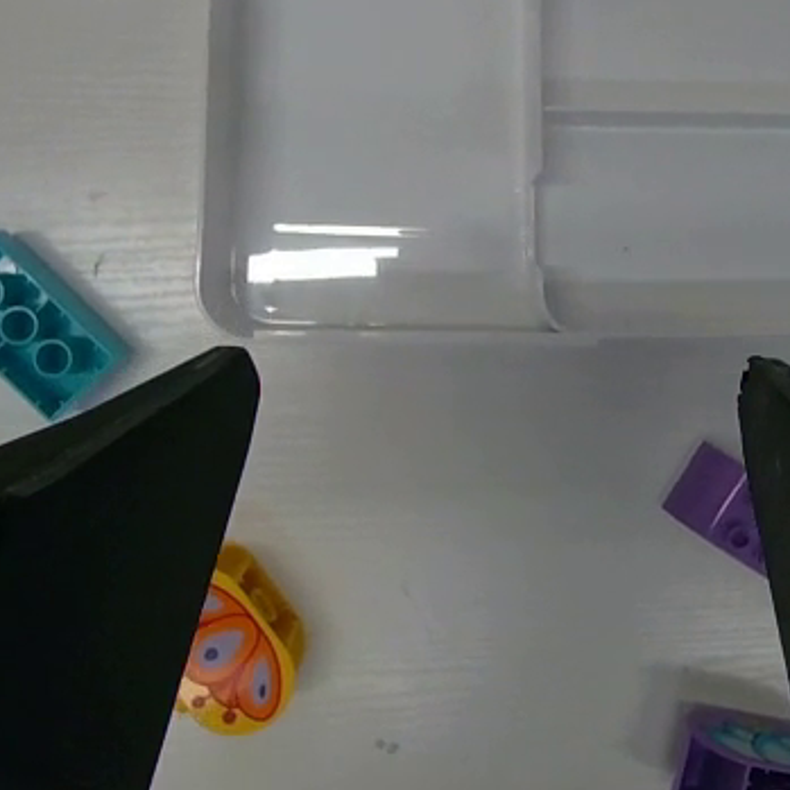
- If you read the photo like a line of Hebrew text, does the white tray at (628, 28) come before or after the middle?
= before
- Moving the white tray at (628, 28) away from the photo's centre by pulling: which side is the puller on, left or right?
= right
